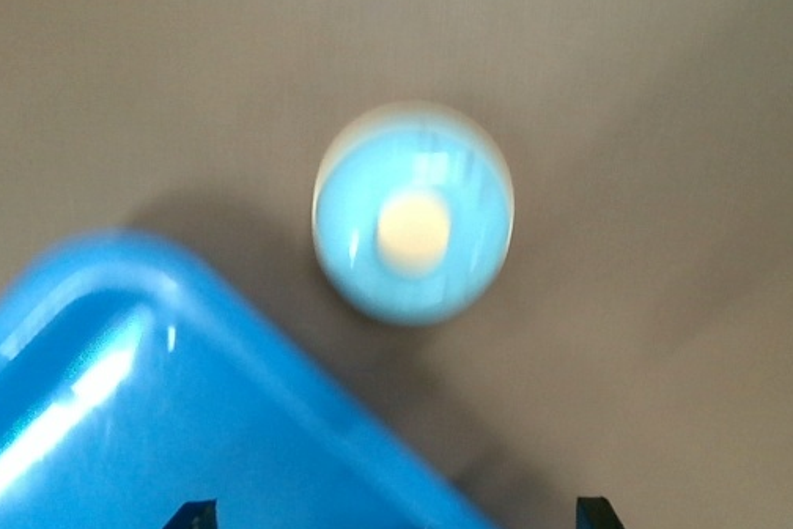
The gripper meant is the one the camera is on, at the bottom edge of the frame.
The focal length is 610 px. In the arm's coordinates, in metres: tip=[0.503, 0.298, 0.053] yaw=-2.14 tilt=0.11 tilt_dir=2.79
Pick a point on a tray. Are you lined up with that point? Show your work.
Tray: at (120, 411)
Where the gripper would land: (399, 467)
Error right in the image: about -0.096 m
Error up in the image: about 0.007 m
Image right, in the arm's axes = (cos(yaw), sin(yaw)) = (cos(-2.14), sin(-2.14)) = (-0.539, -0.842)
Image up, in the arm's axes = (-sin(yaw), cos(yaw)) = (0.842, -0.539)
Move = error right * image right + error up * image up = -0.096 * (-0.539, -0.842) + 0.007 * (0.842, -0.539) = (0.058, 0.077) m
Target = tip + move = (0.503, 0.298) + (0.058, 0.077) = (0.561, 0.375) m
Distance to move = sqrt(0.058^2 + 0.077^2) = 0.096 m
Lined up (within 0.02 m)? 0.096 >= 0.02, so no
